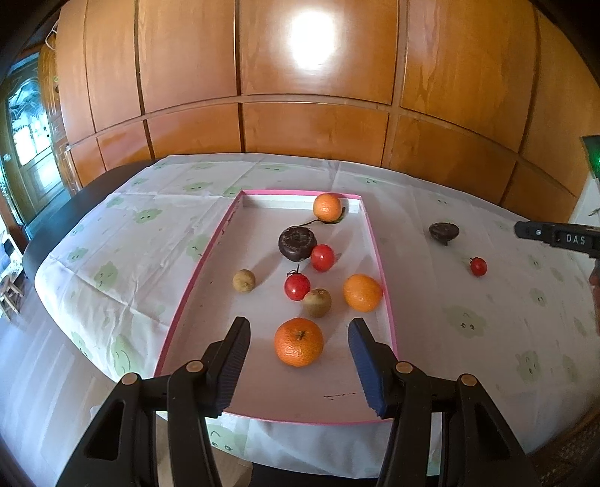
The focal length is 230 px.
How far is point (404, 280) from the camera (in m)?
0.25
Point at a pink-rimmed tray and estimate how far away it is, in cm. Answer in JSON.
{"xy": [321, 393], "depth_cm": 16.3}
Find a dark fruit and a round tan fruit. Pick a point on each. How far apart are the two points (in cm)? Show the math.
Dark fruit: at (296, 241), depth ≈ 25.8 cm
Round tan fruit: at (317, 301), depth ≈ 20.1 cm
Offset across the image ≈ 6.1 cm
Depth offset = 25.8 − 20.1 = 5.7 cm
Distance = √(offset across the image² + depth offset²) = √(6.1² + 5.7²) = 8.3 cm
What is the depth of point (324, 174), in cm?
45.1
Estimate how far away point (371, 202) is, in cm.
37.8
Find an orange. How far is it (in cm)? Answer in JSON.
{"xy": [299, 339], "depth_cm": 16.1}
